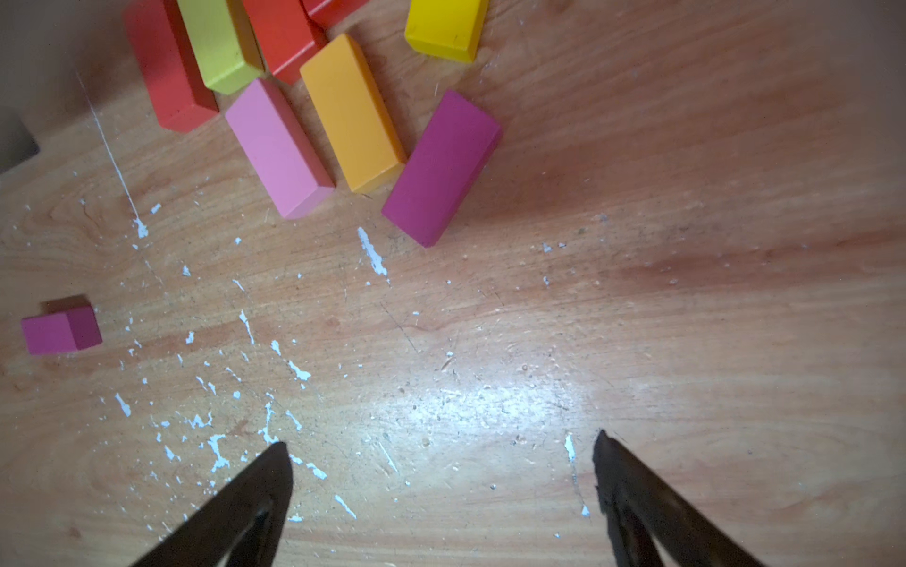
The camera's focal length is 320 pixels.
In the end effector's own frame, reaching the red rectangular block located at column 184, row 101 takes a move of 146 mm left, 91 mm up and 135 mm forward.
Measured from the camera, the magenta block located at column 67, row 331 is 236 mm away.
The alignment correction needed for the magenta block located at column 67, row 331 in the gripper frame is 282 mm left and 51 mm down.
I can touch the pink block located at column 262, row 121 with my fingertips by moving 95 mm left, 82 mm up and 118 mm forward.
